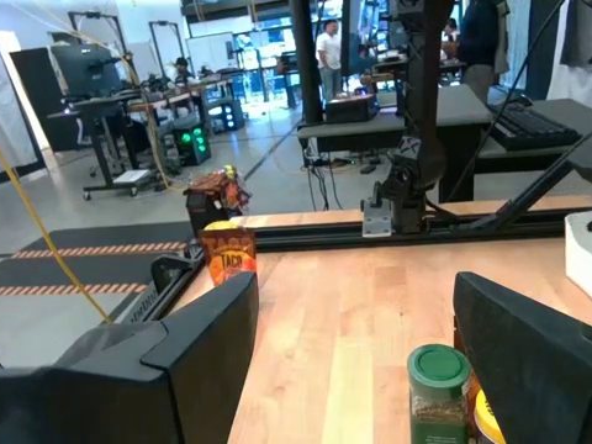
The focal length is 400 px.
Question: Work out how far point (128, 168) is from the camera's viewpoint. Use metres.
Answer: 5.195 metres

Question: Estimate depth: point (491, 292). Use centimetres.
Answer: 8.8 centimetres

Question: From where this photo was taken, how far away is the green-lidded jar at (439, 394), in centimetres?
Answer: 26.7 centimetres

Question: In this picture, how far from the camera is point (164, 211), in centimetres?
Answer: 393.0 centimetres

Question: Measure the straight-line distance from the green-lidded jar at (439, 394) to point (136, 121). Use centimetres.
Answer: 538.5 centimetres

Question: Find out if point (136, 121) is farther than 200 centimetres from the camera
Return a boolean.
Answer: true

